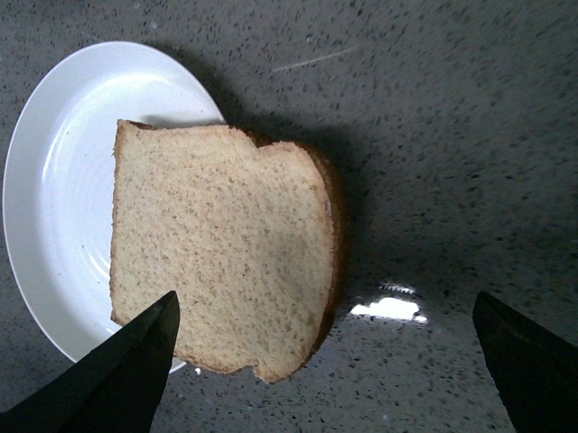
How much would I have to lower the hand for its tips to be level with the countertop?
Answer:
approx. 2.5 in
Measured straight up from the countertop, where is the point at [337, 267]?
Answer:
approx. 1.5 in
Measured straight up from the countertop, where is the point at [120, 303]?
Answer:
approx. 0.9 in
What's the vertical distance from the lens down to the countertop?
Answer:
approx. 6.2 in
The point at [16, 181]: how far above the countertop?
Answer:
approx. 0.6 in
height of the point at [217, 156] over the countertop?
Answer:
approx. 1.3 in
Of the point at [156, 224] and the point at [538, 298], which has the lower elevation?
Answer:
the point at [538, 298]
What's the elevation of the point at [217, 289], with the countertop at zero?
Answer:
approx. 1.3 in
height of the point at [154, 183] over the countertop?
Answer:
approx. 1.0 in
